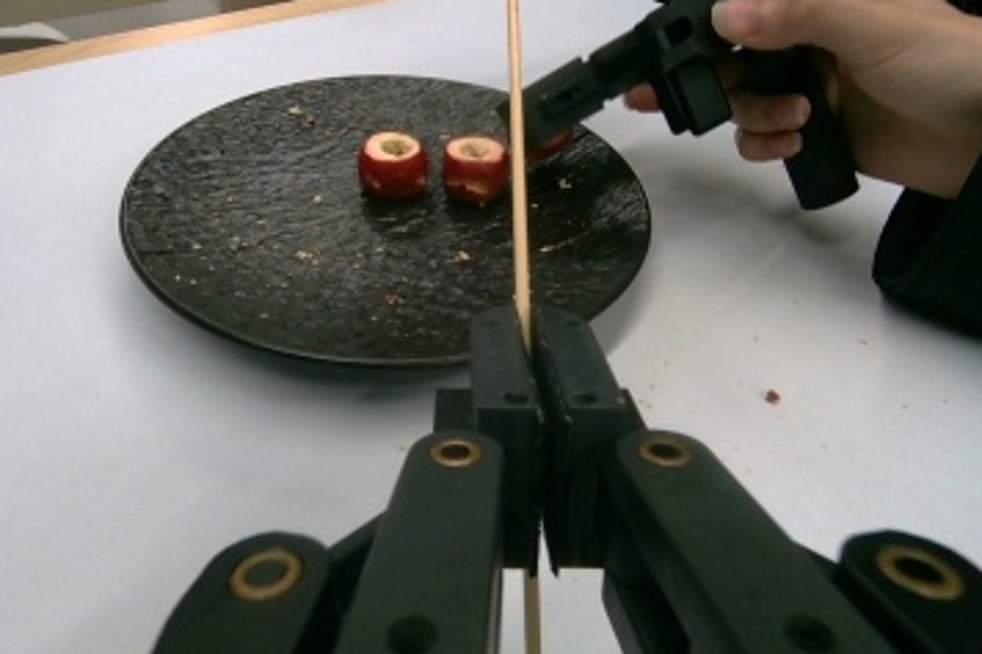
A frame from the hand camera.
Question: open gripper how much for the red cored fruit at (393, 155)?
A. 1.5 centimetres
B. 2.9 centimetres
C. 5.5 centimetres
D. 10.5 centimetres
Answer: B. 2.9 centimetres

